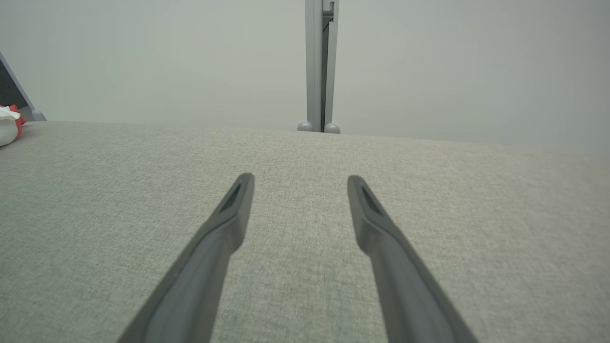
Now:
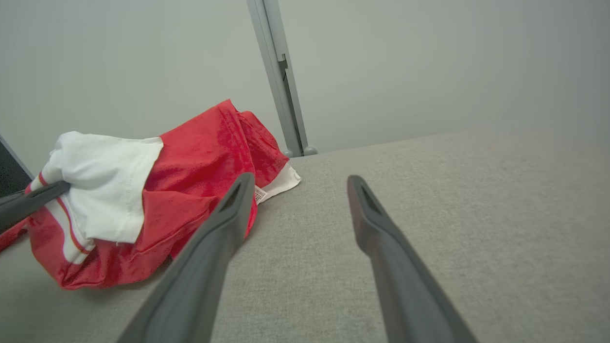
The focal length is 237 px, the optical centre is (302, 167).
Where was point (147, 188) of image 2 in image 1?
moved
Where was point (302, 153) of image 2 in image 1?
[322, 128]
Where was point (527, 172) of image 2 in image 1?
out of view
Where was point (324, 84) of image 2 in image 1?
[371, 52]
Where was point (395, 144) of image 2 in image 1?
[458, 145]
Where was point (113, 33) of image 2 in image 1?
out of view
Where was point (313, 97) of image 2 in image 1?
[354, 65]
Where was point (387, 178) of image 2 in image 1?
[458, 192]
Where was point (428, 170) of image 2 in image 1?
[515, 193]
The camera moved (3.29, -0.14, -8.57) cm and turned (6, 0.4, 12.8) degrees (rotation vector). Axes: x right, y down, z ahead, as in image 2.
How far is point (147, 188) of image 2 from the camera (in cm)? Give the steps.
Match in image 1: it moved, so can't triangulate
Depth: about 21.6 cm
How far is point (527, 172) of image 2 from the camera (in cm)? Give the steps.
Match in image 1: out of view, so can't triangulate
Depth: about 24.4 cm
